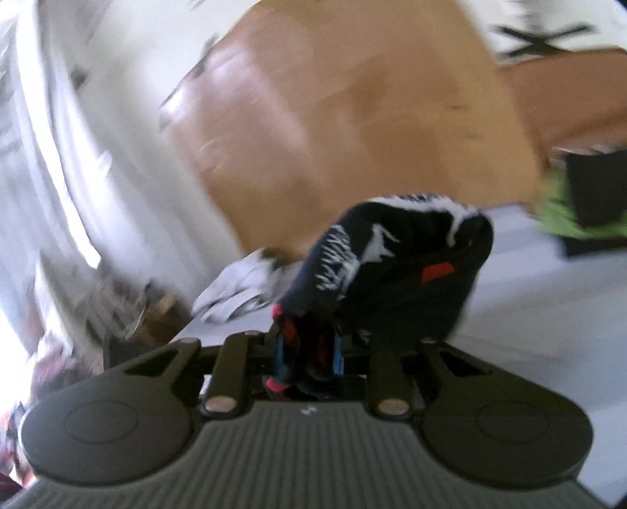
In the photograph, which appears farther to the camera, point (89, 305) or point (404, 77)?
point (89, 305)

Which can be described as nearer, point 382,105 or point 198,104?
point 382,105

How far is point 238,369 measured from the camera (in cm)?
7.1

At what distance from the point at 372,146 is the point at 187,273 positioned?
0.687m

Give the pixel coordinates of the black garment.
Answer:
(395,274)

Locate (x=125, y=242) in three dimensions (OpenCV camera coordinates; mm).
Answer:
(-609, -29, 854)

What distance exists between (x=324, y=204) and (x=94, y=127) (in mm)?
800

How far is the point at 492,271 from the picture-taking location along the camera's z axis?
30.1 cm

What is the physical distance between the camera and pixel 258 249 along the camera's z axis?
753 mm

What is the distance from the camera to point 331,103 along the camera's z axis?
53.5 centimetres

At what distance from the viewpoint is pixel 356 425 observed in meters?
0.050

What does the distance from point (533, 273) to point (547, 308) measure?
6.1 cm

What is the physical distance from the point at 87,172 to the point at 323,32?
88.0 cm

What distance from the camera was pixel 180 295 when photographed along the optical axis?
861mm

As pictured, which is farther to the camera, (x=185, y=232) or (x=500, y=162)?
(x=185, y=232)

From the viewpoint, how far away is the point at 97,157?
727 mm

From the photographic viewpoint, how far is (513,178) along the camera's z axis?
434 mm

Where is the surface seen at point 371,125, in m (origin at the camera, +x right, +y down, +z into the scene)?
(0.128, -0.247, 0.528)
